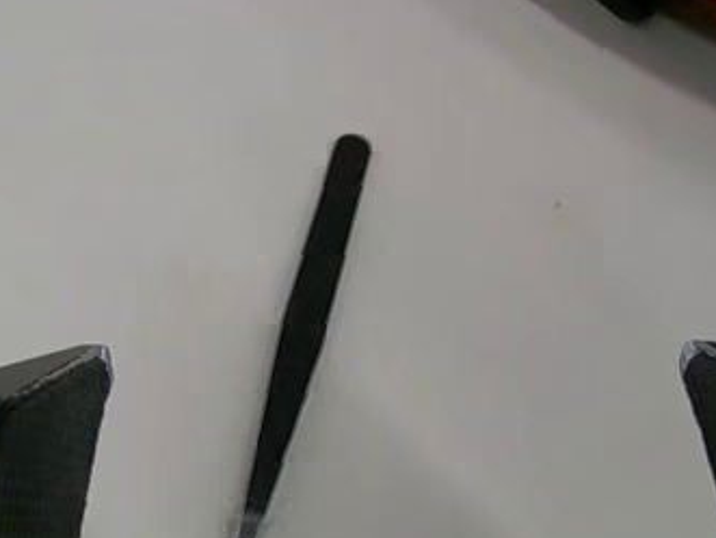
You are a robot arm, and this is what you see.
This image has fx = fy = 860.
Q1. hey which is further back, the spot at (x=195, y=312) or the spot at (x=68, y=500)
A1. the spot at (x=195, y=312)

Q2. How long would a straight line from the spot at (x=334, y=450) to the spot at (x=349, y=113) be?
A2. 0.094 m

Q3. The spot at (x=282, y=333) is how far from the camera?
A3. 0.172 m

